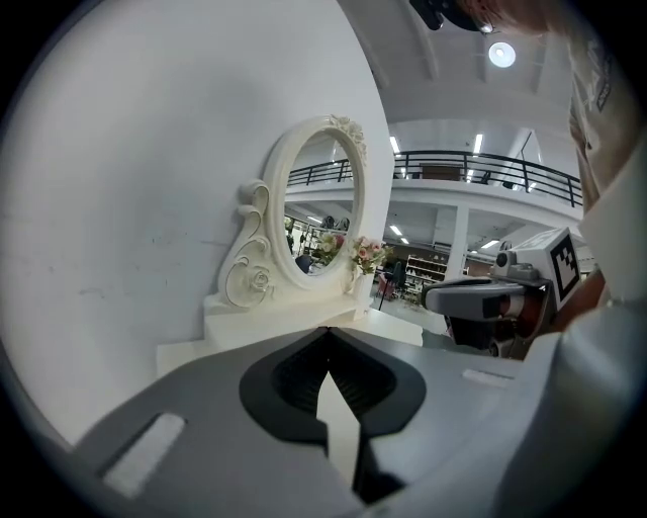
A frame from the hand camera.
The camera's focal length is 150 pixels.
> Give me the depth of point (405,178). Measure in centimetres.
304.4 cm
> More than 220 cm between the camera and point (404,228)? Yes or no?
yes
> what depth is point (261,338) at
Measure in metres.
0.295 m
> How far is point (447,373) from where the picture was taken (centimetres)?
4.1 cm
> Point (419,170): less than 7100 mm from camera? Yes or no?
yes
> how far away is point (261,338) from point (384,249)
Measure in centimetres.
58.7 cm
